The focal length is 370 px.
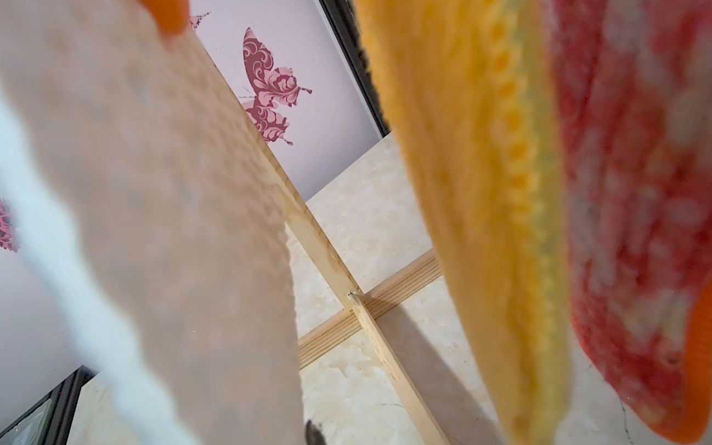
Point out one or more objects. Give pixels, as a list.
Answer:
- beige cloth (147, 212)

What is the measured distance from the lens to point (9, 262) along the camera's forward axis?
0.511 metres

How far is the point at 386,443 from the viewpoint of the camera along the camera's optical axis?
0.939ft

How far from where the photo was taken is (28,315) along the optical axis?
0.546m

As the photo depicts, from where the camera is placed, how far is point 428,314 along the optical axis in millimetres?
361

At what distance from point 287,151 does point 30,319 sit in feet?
1.762

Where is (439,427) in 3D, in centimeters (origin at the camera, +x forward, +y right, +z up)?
(25.5, 5.4, -12.9)

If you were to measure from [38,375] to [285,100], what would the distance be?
65.8cm

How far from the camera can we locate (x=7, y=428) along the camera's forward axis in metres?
0.560

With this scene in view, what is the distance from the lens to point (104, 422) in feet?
1.498

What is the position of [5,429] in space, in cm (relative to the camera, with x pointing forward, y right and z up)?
(55.8, -64.6, -35.8)

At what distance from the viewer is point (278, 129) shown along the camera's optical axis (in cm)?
66.1

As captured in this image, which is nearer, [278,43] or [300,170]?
[278,43]

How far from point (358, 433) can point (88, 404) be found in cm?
48.8

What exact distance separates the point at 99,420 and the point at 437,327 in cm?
49.4

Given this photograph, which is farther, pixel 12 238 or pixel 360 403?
pixel 12 238

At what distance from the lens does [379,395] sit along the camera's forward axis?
31.9 centimetres
